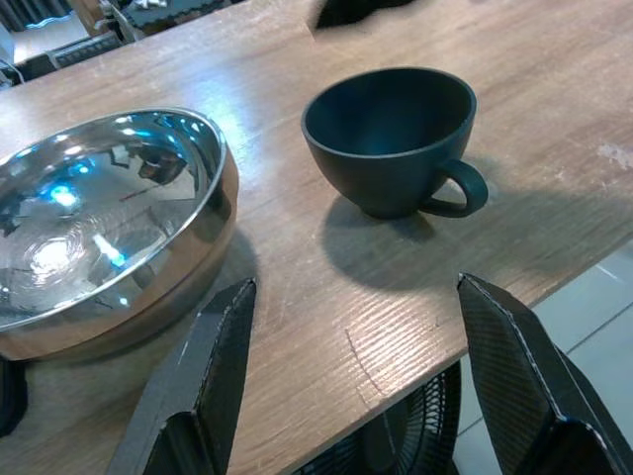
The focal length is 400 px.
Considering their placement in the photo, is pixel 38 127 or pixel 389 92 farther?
pixel 38 127

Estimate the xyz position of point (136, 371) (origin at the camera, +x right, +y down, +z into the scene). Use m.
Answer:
(-0.097, 0.073, 0.218)

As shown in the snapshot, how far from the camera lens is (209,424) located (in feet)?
0.226

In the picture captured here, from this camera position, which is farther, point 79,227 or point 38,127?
point 38,127

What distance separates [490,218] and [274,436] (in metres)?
0.175

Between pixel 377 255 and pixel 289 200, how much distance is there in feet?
0.277

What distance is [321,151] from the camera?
8.64 inches

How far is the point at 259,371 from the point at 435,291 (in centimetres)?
10.3

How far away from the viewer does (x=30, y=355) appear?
179 millimetres

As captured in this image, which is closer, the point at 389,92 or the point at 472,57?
the point at 389,92

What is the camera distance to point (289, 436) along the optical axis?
184mm

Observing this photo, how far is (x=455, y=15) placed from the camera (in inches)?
18.31

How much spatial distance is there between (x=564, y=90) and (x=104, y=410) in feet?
1.282

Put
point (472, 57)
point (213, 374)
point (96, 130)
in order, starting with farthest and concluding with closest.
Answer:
point (472, 57) → point (96, 130) → point (213, 374)

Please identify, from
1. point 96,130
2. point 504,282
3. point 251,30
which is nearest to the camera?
point 504,282

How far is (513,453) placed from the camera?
7.5 cm

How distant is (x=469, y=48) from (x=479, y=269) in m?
0.279

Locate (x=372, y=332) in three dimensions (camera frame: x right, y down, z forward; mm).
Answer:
(29, 51, 213)

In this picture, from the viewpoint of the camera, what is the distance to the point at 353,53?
1.481 feet

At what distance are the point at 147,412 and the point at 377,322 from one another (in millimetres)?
163

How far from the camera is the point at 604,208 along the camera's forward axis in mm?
238

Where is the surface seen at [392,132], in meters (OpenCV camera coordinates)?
(0.051, -0.071, 0.278)

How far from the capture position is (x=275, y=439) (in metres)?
0.184
